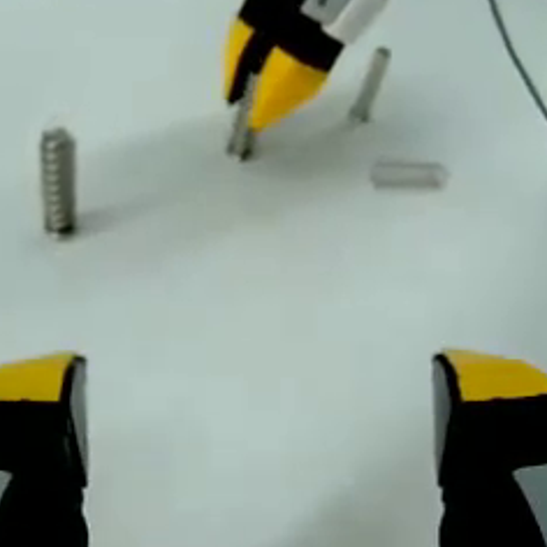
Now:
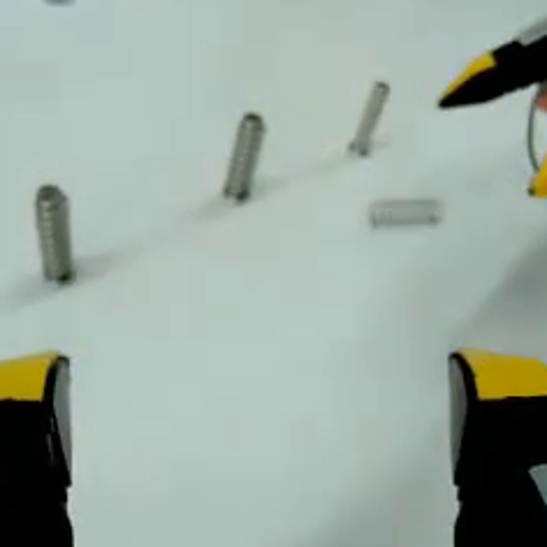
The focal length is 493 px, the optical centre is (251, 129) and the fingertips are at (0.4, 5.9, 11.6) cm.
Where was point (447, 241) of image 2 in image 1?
[450, 205]
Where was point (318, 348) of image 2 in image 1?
[327, 307]
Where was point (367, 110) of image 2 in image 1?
[369, 75]
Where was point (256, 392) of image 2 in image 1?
[266, 352]
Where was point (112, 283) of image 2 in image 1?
[116, 239]
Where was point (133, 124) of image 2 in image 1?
[134, 85]
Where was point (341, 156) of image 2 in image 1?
[344, 120]
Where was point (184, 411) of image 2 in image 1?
[194, 370]
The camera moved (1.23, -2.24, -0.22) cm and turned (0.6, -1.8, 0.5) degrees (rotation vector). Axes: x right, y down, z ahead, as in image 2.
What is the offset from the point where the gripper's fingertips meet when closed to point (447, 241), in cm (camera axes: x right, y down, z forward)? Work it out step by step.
In image 1: (450, 205)
Lens distortion: too large to triangulate
Depth by eye ≈ 30.3 cm
Right of the camera ≈ 13.0 cm
Down from the camera ≈ 7.5 cm
From the fingertips = (right, down, depth) - fingertips = (13.0, 7.5, 30.3) - (0.4, 5.9, 11.6) = (12.6, 1.6, 18.7) cm
Between the fingers? no
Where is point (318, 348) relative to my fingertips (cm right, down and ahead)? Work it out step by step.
In image 1: (327, 307)
Lens distortion: too large to triangulate
Depth by eye ≈ 22.4 cm
Right of the camera ≈ 3.3 cm
Down from the camera ≈ 10.8 cm
From the fingertips = (right, down, depth) - fingertips = (3.3, 10.8, 22.4) - (0.4, 5.9, 11.6) = (2.9, 4.9, 10.8) cm
Between the fingers? no
